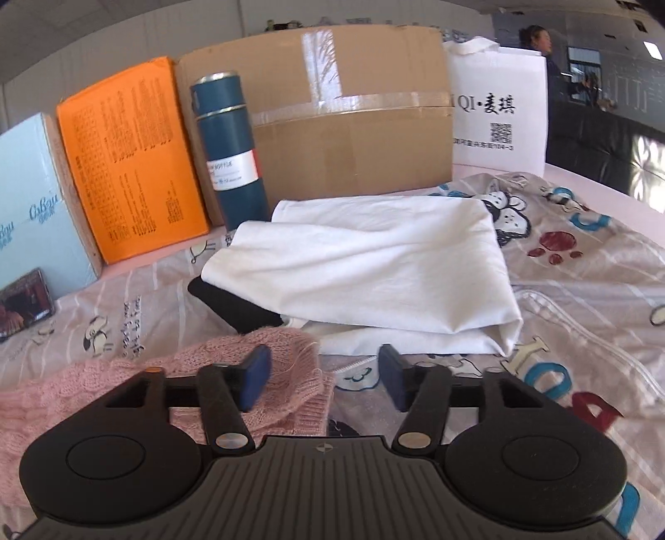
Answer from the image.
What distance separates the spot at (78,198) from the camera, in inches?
14.3 in
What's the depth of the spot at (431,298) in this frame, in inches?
8.1 in
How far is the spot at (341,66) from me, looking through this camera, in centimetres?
37.1 cm
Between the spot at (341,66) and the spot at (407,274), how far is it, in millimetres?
334 mm
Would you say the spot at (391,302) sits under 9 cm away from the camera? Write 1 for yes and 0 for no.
0
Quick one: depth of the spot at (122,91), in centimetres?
31.3 cm
